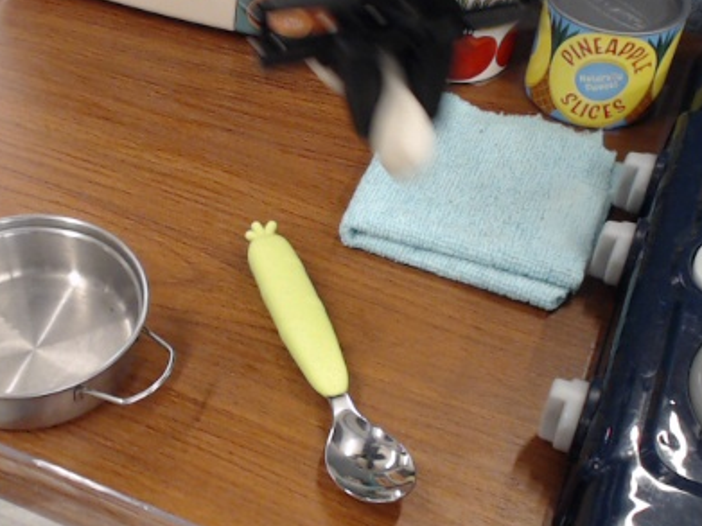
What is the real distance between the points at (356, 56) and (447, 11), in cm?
3.7
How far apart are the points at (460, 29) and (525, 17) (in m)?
0.029
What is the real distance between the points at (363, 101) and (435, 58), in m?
0.031
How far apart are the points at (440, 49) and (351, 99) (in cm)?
3.7
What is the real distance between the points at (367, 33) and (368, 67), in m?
0.013
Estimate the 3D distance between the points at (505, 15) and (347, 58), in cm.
6.2
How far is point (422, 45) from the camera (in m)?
0.400
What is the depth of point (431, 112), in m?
0.421
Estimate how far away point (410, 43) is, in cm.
40.7
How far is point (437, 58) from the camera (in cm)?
40.2
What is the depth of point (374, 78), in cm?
40.5
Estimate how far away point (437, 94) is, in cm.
41.5
